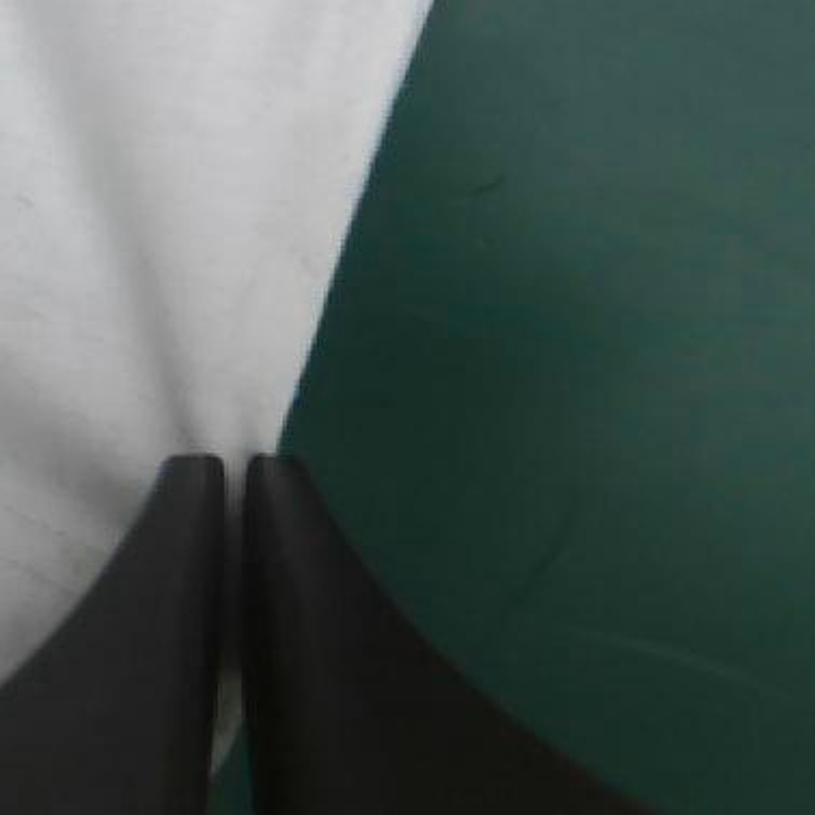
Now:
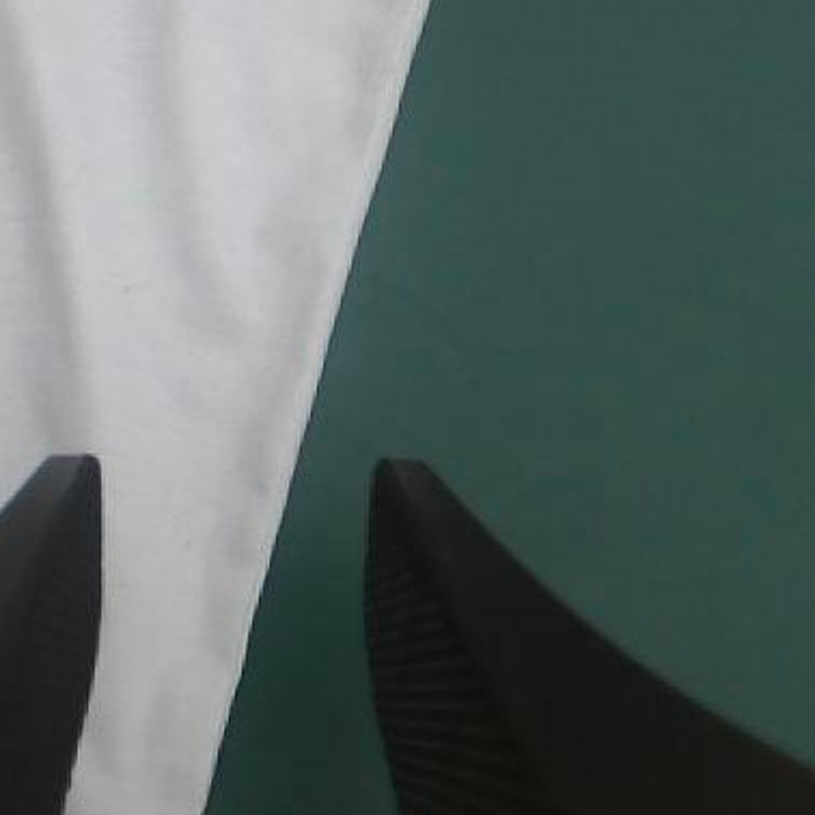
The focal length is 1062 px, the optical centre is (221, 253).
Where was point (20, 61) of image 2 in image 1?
out of view
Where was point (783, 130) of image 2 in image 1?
out of view
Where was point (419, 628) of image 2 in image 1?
on the gripper
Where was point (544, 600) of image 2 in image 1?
on the gripper
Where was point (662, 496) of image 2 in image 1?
out of view
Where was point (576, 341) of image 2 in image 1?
out of view
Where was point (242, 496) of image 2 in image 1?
out of view
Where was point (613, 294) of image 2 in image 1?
out of view
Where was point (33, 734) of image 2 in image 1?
on the gripper
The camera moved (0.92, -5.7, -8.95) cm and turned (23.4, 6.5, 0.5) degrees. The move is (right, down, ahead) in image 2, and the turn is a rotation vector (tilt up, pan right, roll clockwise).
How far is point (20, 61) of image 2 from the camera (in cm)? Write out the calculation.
Match in image 1: out of view, so can't triangulate
Depth ≈ 31.1 cm
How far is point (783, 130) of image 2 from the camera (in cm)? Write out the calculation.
Match in image 1: out of view, so can't triangulate
Depth ≈ 30.6 cm
